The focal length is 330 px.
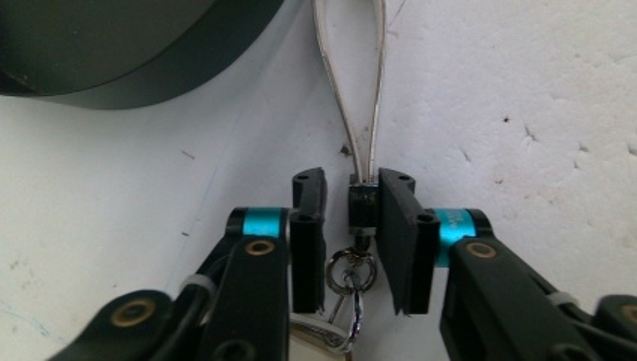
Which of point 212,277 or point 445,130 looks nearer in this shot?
point 212,277

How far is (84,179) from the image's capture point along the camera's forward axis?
0.13m

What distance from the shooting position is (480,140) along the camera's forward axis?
0.352ft

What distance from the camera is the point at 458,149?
0.355 ft

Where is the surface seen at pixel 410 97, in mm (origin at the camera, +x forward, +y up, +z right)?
(109, 28, 31)

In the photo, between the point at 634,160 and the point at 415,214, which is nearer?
the point at 415,214

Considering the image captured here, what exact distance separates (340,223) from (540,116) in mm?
74

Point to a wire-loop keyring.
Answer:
(359, 113)

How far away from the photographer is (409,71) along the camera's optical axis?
0.11 m

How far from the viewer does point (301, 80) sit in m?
0.11

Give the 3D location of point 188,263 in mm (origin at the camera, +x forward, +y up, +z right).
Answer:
(123, -31, -49)

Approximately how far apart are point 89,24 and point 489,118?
0.479 feet

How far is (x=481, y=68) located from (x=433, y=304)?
7.9 centimetres

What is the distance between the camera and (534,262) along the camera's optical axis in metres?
0.11

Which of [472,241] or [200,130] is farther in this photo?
[200,130]

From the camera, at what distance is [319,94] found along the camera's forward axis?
113mm

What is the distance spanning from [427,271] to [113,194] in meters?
0.12

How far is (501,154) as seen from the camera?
0.11m
